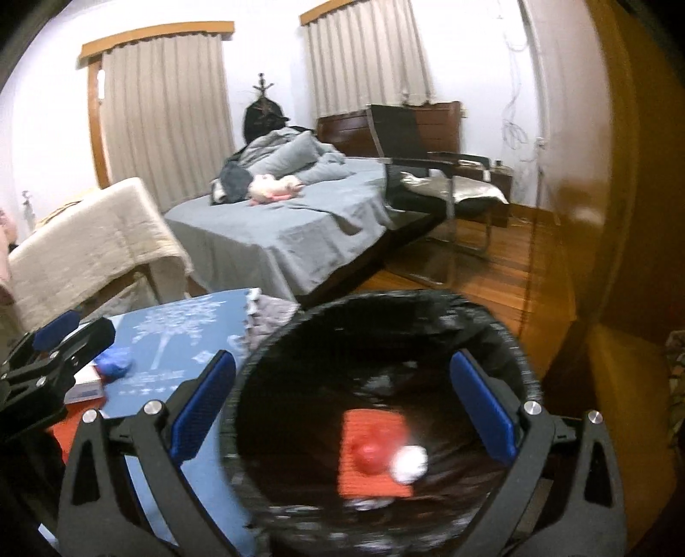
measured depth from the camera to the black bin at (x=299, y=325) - 36 centimetres.
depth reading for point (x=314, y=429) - 31 centimetres.
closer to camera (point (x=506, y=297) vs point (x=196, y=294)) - Point (x=506, y=297).
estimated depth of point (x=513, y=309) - 105 centimetres.
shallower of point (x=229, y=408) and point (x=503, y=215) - Point (x=229, y=408).
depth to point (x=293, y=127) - 167 centimetres.
